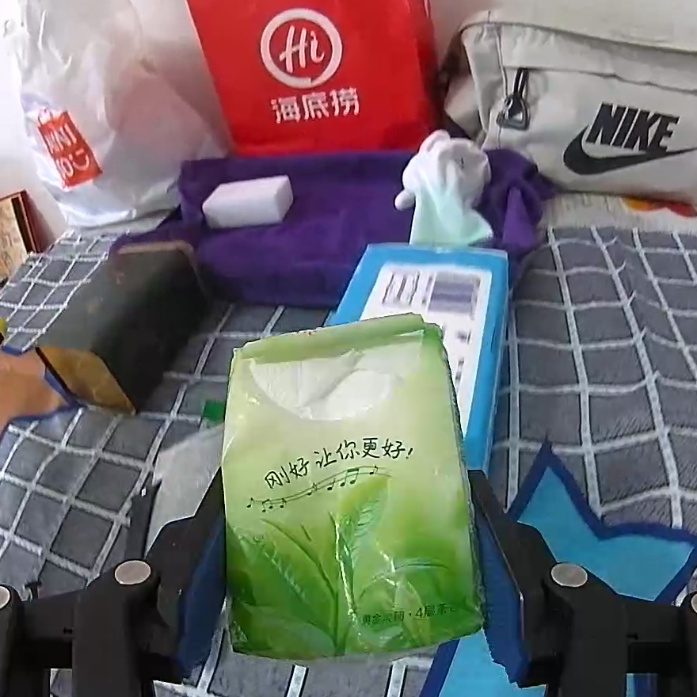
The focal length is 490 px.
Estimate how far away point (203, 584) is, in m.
0.08
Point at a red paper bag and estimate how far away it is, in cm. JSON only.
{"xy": [317, 32], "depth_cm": 39.9}
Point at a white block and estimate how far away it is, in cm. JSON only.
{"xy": [238, 203], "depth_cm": 45.3}
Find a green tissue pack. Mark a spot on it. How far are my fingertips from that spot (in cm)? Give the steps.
Where the fingertips would meet: pixel (355, 490), depth ~ 12.9 cm
Green tissue pack: pixel (343, 468), depth ~ 9.6 cm
Ahead = object depth - fingertip depth = 9.6 - 12.9 = -3.3 cm
Right of the fingertips ~ -0.3 cm
Down from the fingertips ~ -1.4 cm
Straight-line distance = sqrt(ahead**2 + right**2 + down**2) = sqrt((-3.3)**2 + (-0.3)**2 + (-1.4)**2) = 3.6 cm
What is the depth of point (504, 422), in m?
0.26
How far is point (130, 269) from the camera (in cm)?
33.5
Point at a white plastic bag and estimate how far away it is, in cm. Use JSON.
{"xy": [110, 128], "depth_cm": 43.0}
